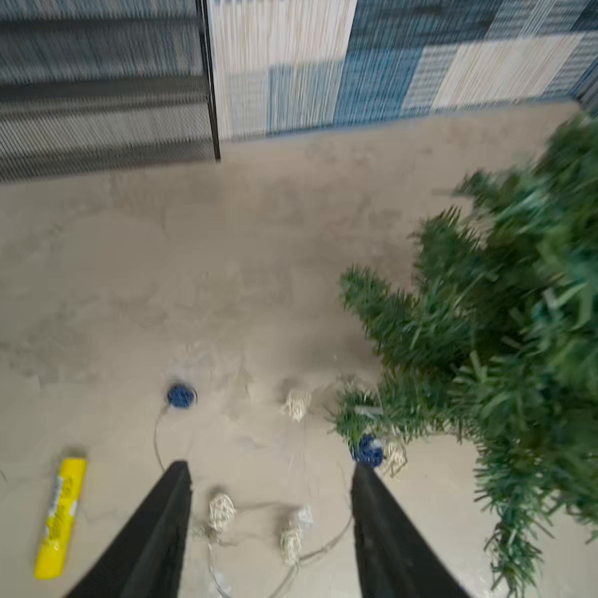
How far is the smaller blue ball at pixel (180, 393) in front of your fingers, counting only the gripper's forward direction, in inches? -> Ignoring sideways offset, the smaller blue ball at pixel (180, 393) is ahead of the fingertips along the approach axis by 9.8in.
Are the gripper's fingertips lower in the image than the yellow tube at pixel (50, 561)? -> No.
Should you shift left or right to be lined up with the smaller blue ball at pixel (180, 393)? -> In the photo, the smaller blue ball at pixel (180, 393) is found to the left of the gripper.
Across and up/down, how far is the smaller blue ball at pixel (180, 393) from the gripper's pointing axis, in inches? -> The alignment correction needed for the smaller blue ball at pixel (180, 393) in the tool frame is 4.4in left and 7.9in down.
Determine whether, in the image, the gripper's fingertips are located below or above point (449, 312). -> The gripper's fingertips appear below point (449, 312) in the image.
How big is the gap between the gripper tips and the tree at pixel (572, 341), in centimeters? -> The tree at pixel (572, 341) lies roughly 15.0cm from the fingertips.
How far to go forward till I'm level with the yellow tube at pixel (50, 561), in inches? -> The along-axis distance from the fingertips to the yellow tube at pixel (50, 561) works out to 4.6in.
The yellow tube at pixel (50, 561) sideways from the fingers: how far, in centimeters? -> Measured sideways from the fingers, the position of the yellow tube at pixel (50, 561) is 21.5cm left.
